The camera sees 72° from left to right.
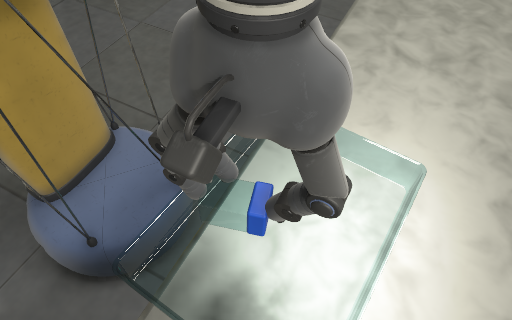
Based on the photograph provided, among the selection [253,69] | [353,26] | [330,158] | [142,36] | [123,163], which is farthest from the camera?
[142,36]

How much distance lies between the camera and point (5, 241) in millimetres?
1271

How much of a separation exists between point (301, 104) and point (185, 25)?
76 mm

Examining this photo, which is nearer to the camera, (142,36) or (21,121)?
(21,121)

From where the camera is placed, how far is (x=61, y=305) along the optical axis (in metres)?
1.140

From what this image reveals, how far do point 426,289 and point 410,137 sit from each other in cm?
24.1

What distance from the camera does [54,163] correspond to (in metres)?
1.071

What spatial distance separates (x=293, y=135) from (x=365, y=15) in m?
0.694

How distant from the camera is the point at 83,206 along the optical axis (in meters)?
1.136

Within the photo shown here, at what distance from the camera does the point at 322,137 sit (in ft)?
0.629

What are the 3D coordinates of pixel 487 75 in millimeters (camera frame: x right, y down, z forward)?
(429, -157, 655)

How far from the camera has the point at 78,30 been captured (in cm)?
207.6

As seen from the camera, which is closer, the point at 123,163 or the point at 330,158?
the point at 330,158

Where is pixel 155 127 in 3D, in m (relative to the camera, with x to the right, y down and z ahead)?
(-0.460, -0.149, 1.617)

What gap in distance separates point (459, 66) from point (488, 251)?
381 millimetres

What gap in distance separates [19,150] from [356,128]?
89.4 centimetres

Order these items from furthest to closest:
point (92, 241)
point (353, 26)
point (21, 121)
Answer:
1. point (92, 241)
2. point (21, 121)
3. point (353, 26)

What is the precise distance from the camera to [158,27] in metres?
2.105

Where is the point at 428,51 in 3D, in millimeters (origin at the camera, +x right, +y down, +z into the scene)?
(340, -214, 697)

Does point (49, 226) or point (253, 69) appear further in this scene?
point (49, 226)

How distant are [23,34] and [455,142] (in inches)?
37.24

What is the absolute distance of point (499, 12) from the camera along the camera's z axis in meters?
0.789

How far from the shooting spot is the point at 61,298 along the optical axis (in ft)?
3.785
